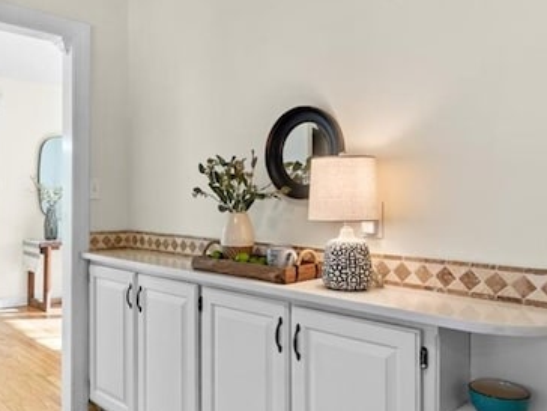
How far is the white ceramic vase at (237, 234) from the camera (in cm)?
227.0
